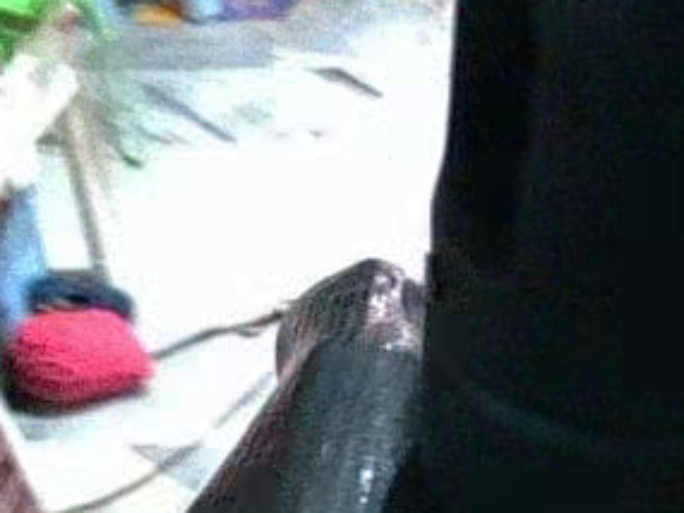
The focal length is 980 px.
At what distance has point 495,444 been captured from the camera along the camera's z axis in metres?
0.057

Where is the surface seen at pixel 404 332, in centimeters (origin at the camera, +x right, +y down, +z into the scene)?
(0.5, 0.6, 7.3)

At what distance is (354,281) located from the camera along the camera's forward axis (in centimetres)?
8.3

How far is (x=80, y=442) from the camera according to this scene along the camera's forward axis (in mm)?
1196

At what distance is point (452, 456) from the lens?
6.0 centimetres

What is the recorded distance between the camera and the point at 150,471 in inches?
45.10

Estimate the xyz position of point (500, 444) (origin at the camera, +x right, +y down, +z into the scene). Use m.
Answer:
(0.009, 0.011, 0.057)

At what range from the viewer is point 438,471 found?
62mm

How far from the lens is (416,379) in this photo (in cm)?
6.8

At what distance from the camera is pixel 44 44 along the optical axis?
1165 millimetres

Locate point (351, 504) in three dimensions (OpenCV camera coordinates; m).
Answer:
(0.001, 0.015, 0.060)

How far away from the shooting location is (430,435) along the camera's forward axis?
0.062 metres
